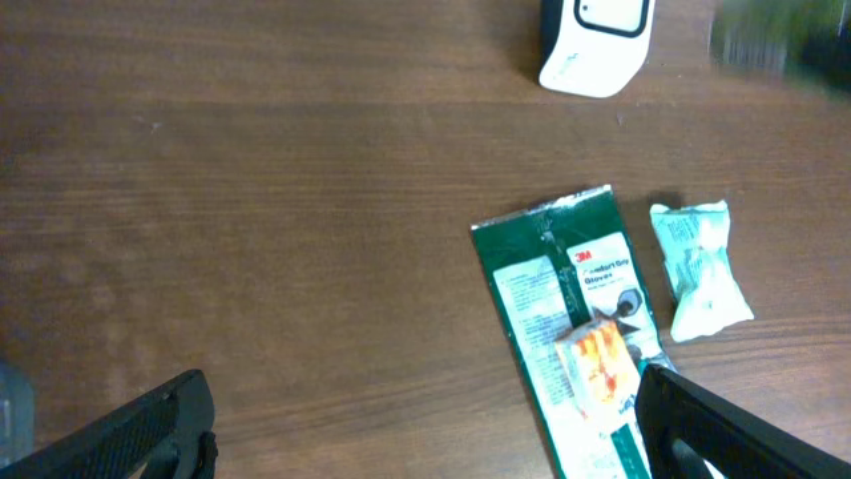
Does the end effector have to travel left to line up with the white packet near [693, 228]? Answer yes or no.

No

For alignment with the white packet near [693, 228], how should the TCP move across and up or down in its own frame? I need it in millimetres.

Right 237 mm, down 86 mm

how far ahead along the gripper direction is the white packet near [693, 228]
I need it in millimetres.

Approx. 278 mm

